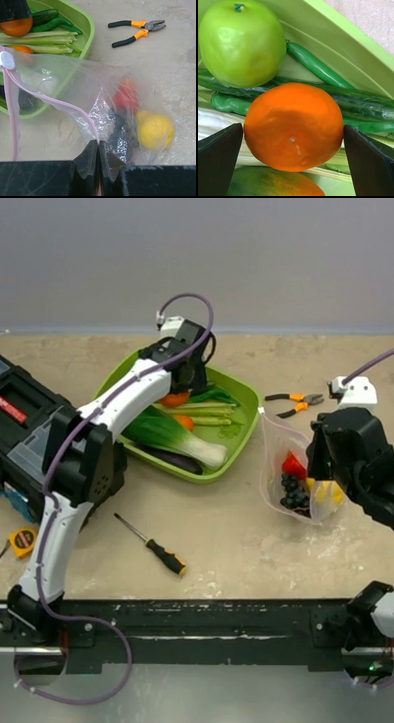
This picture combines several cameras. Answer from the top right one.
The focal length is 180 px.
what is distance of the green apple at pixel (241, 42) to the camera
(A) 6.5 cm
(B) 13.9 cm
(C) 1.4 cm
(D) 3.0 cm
B
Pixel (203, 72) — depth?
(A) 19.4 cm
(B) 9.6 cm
A
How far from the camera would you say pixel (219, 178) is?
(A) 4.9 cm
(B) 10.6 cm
B
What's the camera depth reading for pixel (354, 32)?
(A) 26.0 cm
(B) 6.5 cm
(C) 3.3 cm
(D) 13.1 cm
D
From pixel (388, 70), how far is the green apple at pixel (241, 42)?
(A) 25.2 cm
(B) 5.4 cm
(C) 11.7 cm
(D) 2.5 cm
C
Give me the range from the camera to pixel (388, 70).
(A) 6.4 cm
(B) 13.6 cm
B
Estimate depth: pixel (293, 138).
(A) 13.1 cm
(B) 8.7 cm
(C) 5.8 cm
A
